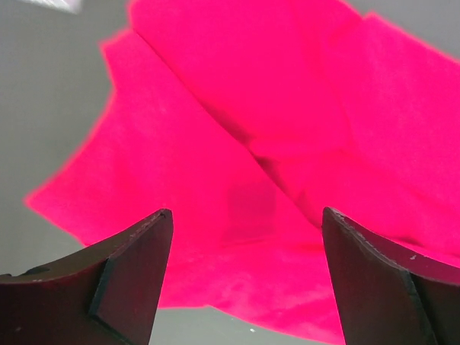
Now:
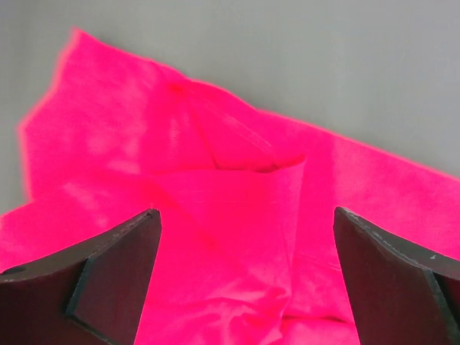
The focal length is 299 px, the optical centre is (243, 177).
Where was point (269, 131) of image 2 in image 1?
[380, 43]
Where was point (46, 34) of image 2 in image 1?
out of view
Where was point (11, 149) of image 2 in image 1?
[117, 30]
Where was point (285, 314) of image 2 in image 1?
hidden
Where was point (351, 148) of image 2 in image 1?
out of view
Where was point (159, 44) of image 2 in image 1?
out of view
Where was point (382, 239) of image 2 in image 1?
on the gripper
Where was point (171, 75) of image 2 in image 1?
out of view
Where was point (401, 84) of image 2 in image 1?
out of view
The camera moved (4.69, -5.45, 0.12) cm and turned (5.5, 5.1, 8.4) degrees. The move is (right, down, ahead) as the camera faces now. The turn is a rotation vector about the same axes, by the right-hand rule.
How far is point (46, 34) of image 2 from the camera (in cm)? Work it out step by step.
Match in image 1: out of view, so can't triangulate
Estimated depth ~ 23.8 cm
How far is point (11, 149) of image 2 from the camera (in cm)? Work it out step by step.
Match in image 1: (117, 30)
Lens distortion: small
With the camera's turn undone = (117, 30) rotated by (-5.5, -5.1, -8.4) degrees = (72, 80)
Parallax in y = 80 - 149 = -69 px
Pixels from centre = 80 - 177 = -97 px
Depth = (focal length * move down - pixels from centre * move ahead) / parallax = (299 * (-5.45) - (-97) * 0.12) / (-69) = (-1629.55 - (-11.64)) / (-69) = -1617.91 / (-69) = 23.4 cm
